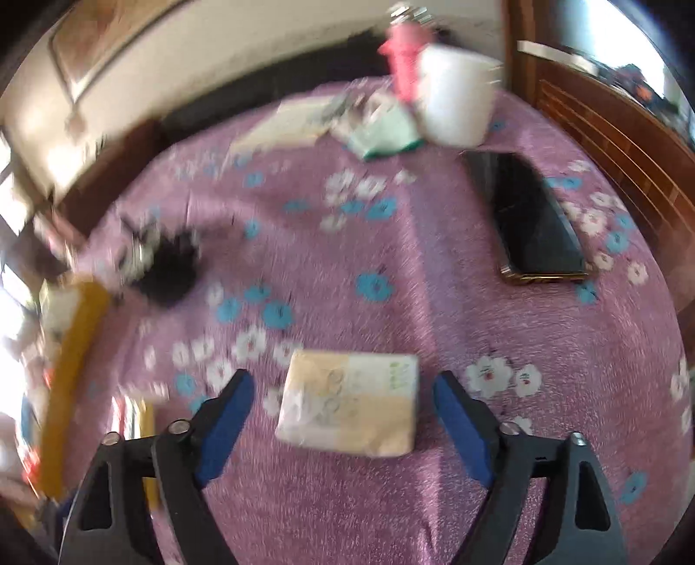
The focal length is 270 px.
Is point 220,424 less than 3 cm out from the lens? Reply YES or NO.
Answer:
NO
Which is more close to camera, the dark phone or point 177,101?
Answer:
dark phone
Distance from point 183,304 to point 322,480, in cm? Round it.
Answer:
18
